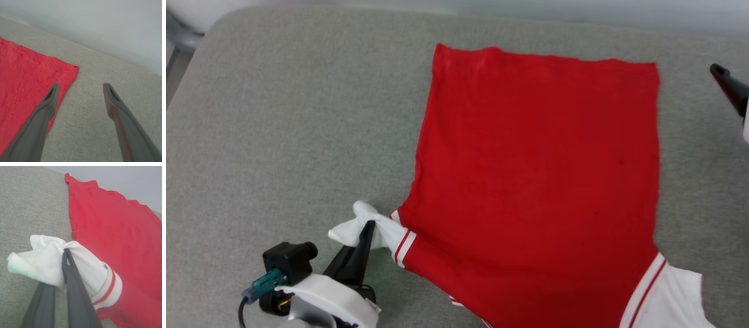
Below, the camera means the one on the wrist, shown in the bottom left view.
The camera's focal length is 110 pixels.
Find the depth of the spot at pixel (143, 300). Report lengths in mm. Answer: Approximately 178 millimetres
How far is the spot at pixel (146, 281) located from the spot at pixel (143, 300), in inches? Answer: Approximately 2.0 inches
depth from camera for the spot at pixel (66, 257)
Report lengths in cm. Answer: Approximately 8.9 centimetres
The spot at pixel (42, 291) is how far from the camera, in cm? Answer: Approximately 6.1 centimetres
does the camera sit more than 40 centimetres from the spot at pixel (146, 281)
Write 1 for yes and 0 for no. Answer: 0
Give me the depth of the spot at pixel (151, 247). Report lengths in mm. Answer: Approximately 276 millimetres
